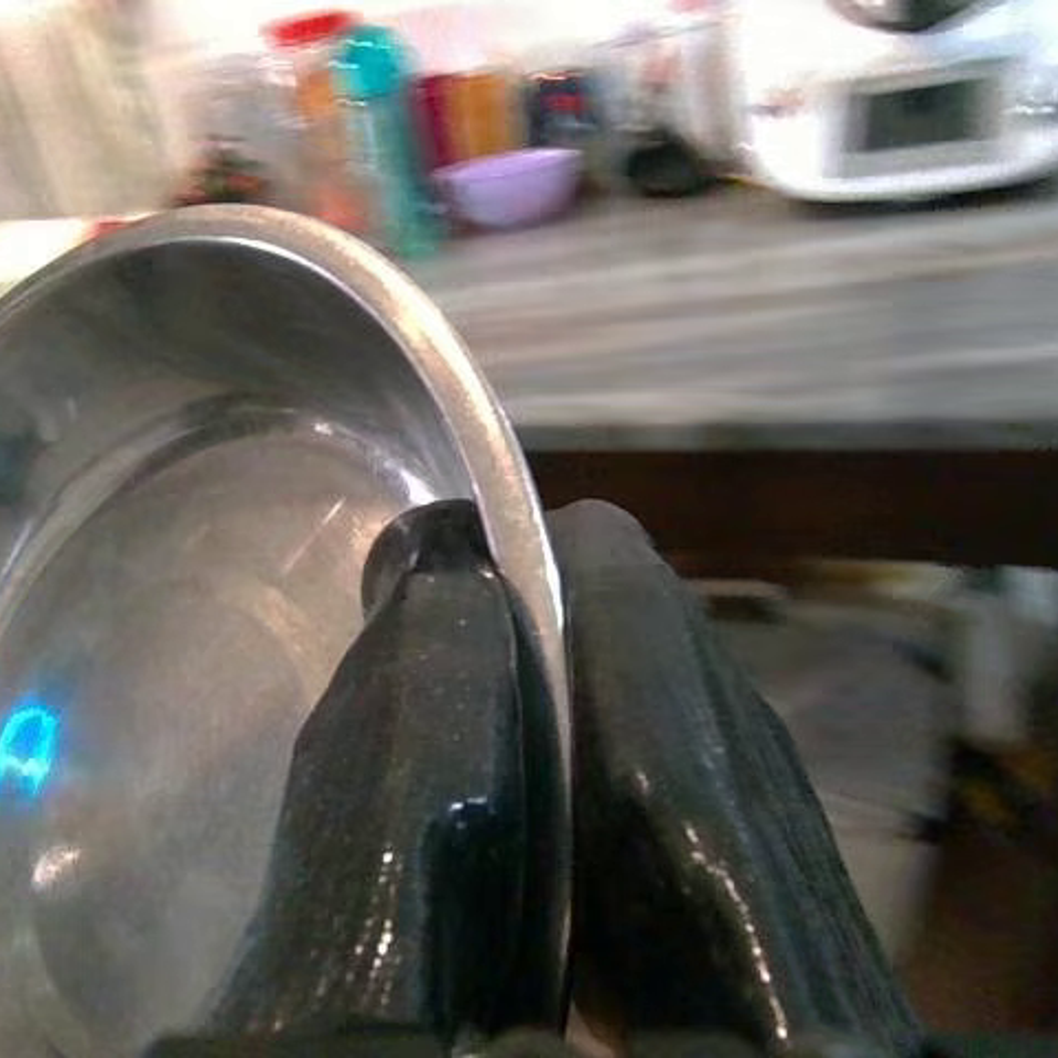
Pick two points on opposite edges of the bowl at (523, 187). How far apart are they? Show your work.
Physical span ≈ 13.5 cm
Edge pixels: (447, 202), (579, 176)
Span in the image = sqrt((579 - 447)^2 + (202 - 176)^2) = 135 px
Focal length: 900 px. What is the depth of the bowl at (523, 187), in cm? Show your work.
Depth = focal length * physical span / span in the image = 900 * 13.5 / 135 = 90.0 cm
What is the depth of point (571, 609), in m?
0.075
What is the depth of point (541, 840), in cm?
6.8
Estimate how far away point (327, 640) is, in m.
0.135
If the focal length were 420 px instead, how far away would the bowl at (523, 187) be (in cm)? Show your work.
Depth = focal length * physical span / span in the image = 420 * 13.5 / 135 = 42.0 cm
